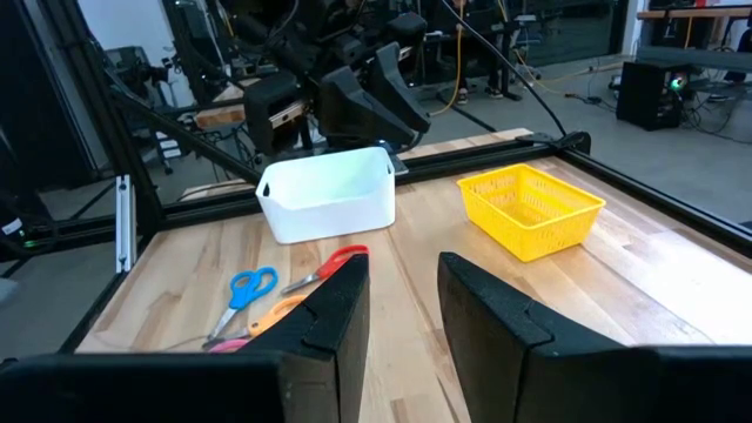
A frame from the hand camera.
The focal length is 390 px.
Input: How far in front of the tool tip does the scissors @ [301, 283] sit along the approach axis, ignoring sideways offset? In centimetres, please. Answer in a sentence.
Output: The remaining forward travel before the fingers are even with the scissors @ [301, 283] is 30.4 cm.
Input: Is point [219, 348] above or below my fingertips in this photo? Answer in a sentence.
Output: Point [219, 348] appears below the fingertips in the photo.
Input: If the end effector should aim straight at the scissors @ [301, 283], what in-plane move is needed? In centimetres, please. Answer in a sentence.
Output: Aligning the claw with the scissors @ [301, 283] in the gripper's frame takes 9.9 cm to the left and 19.1 cm down.
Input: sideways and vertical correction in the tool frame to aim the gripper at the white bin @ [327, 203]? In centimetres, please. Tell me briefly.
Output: Move 7.6 cm to the left and 12.3 cm down.
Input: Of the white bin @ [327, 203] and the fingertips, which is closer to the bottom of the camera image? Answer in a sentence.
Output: The fingertips are nearer the bottom of the camera image than the white bin @ [327, 203].
